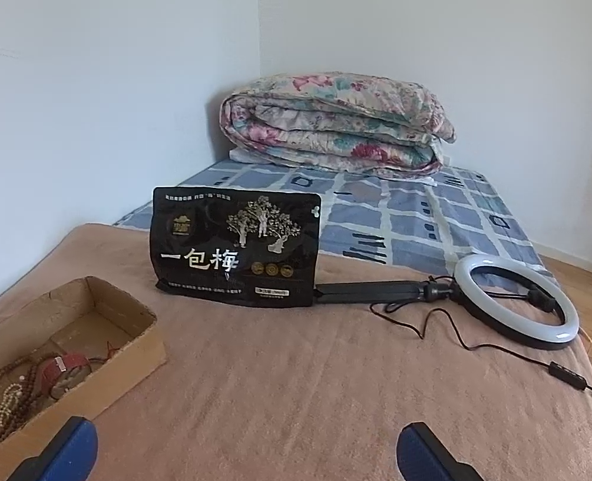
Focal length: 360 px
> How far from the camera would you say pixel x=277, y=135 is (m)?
about 1.160 m
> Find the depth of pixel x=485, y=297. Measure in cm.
about 49.5 cm
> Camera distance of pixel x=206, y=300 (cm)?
about 49.8 cm
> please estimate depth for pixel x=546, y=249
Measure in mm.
about 1518 mm
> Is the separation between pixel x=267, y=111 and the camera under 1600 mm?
yep
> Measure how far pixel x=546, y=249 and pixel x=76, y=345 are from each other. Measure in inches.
about 75.7 in
